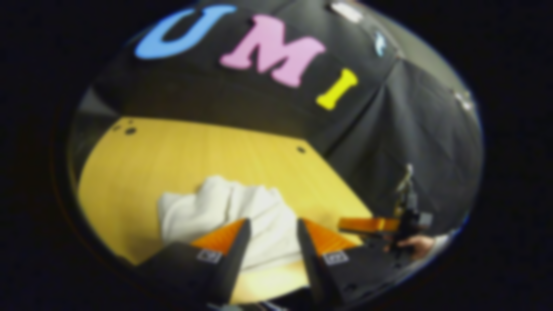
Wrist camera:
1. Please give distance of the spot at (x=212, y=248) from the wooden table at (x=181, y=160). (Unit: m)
0.392 metres.
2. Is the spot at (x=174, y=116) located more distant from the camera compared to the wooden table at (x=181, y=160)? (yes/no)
Yes.
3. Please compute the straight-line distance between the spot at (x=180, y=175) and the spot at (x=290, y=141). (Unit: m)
0.724 metres.
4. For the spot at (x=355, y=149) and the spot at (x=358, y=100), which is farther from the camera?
The spot at (x=355, y=149).
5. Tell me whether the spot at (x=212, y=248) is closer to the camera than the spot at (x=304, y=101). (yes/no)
Yes.
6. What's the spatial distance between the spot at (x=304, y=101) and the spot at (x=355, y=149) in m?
0.650 metres.
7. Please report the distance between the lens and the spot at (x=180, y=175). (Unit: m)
0.319 metres.
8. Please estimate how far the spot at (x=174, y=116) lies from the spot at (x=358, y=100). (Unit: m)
1.019 metres.
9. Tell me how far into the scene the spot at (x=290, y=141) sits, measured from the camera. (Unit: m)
0.919 metres.
